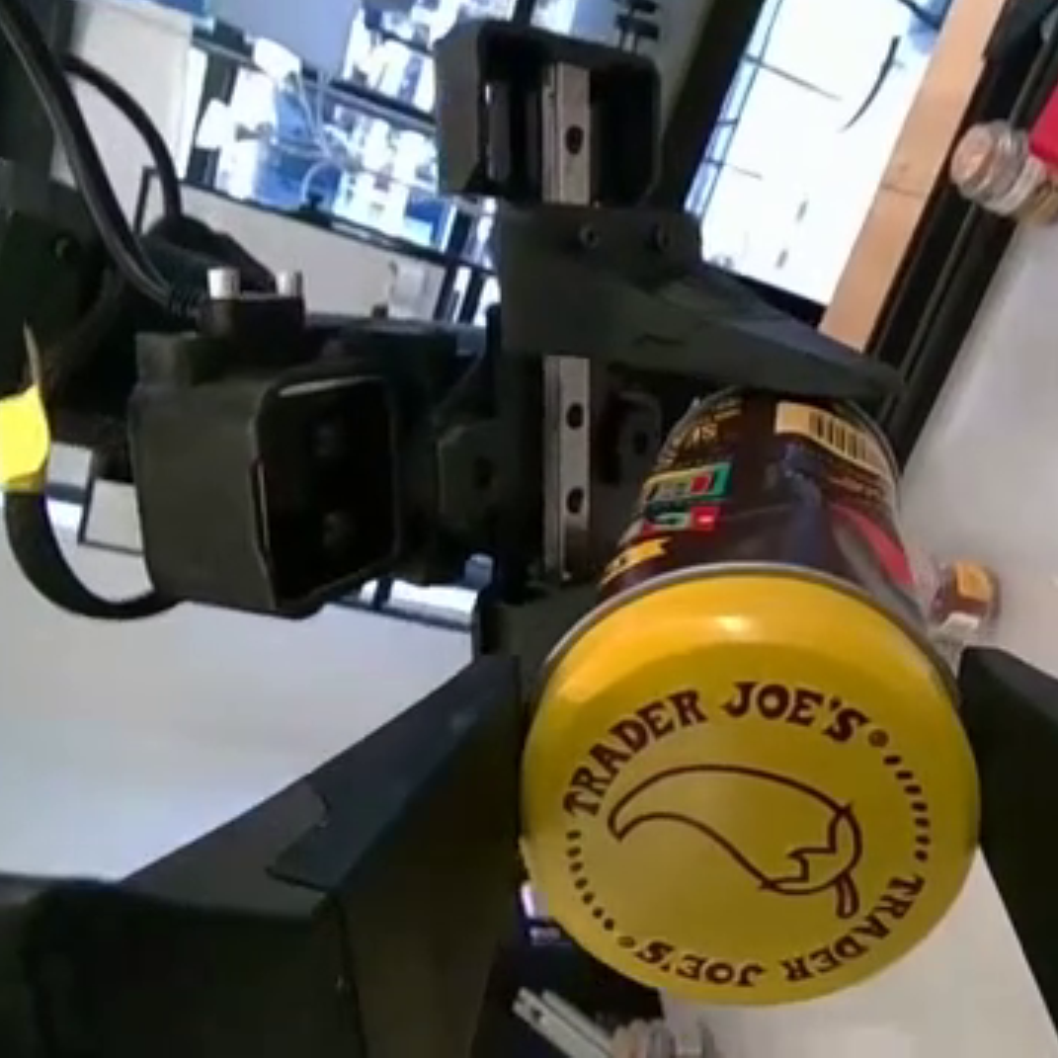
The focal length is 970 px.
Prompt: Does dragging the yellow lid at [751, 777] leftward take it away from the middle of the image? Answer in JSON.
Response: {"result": "no"}

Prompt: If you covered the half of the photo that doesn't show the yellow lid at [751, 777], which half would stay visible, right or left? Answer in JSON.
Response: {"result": "right"}

